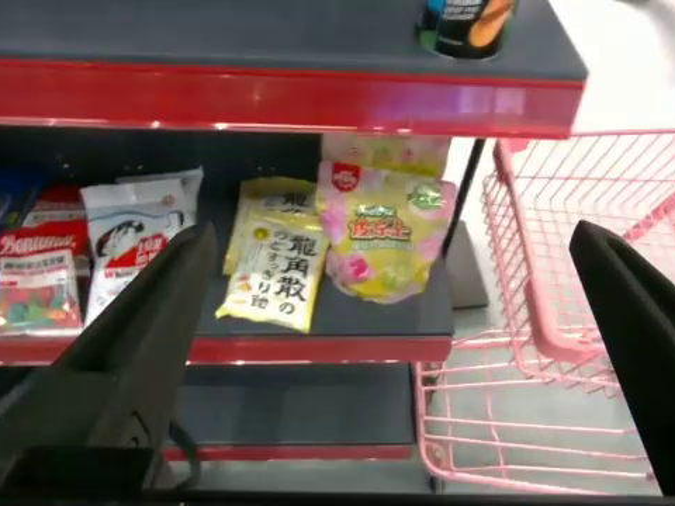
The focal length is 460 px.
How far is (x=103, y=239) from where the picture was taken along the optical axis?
2.206ft

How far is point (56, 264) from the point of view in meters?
0.653

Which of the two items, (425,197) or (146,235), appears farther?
(146,235)

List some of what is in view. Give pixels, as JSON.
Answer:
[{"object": "pink wire cart", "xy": [668, 137]}]

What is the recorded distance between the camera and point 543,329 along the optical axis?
17.12 inches

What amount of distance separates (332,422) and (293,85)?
808 millimetres

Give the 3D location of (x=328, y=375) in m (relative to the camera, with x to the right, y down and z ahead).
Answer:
(-0.020, 0.272, 1.014)

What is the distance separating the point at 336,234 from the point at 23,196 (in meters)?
0.523

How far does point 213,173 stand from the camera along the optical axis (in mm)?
785

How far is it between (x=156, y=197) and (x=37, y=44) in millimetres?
422

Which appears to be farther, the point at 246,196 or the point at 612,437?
the point at 612,437

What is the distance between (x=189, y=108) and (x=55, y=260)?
0.464 metres

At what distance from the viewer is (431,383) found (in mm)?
1043

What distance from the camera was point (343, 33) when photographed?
322 mm

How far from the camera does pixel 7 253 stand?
0.665 m

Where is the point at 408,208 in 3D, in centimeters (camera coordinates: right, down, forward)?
(8.7, -5.4, 56.2)

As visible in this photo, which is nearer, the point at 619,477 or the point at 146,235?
the point at 146,235

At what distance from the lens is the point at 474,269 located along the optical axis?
1.292 m
